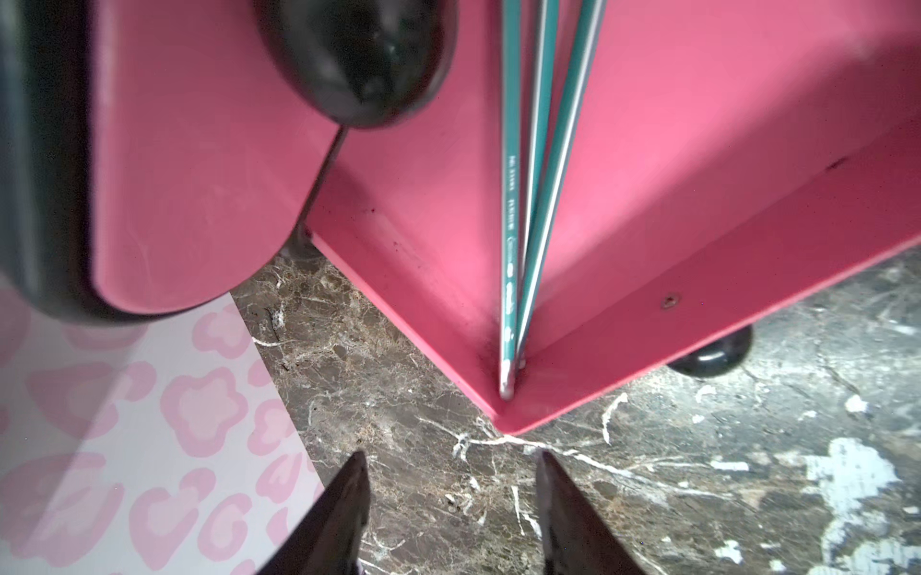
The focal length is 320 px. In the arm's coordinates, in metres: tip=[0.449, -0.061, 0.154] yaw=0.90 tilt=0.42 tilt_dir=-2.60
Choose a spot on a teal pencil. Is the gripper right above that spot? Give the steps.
Teal pencil: pixel (503, 390)
Spot straight below the gripper: (502, 362)
Offset right in the picture: about 0.001 m
Offset up in the picture: about -0.014 m
Picture right, in the arm's axes = (cos(yaw), sin(yaw)) = (cos(0.90), sin(0.90)) = (0.622, 0.783)
Picture up, in the arm's axes = (-sin(yaw), cos(yaw)) = (-0.783, 0.622)
Move = offset right * picture right + offset up * picture up = 0.001 * (0.622, 0.783) + (-0.014) * (-0.783, 0.622) = (0.012, -0.008) m
Goal = tip + move = (0.449, -0.061) + (0.012, -0.008) = (0.461, -0.069) m
Distance to move = sqrt(0.012^2 + (-0.008)^2) = 0.014 m
Lined up (within 0.02 m)? 0.014 < 0.02, so yes
